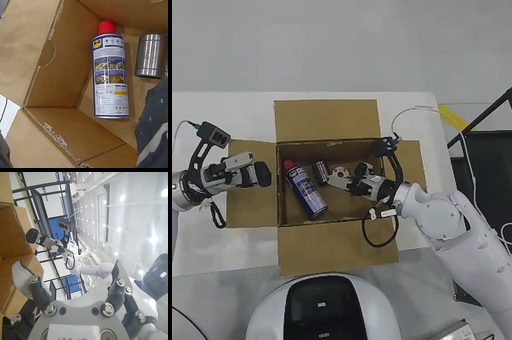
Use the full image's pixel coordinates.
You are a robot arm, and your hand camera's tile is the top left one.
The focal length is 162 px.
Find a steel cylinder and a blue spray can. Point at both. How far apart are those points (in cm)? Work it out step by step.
Steel cylinder: pixel (152, 55), depth ~ 26.3 cm
Blue spray can: pixel (111, 75), depth ~ 28.9 cm
Gap in the image plane ~ 7.3 cm
Depth gap = 28.9 - 26.3 = 2.6 cm
Straight-line distance = sqrt(gap in the image plane**2 + depth gap**2) = sqrt(7.3**2 + 2.6**2) = 7.7 cm
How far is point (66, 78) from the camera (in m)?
0.358
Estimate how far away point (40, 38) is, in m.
0.297
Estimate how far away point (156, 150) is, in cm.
6.9
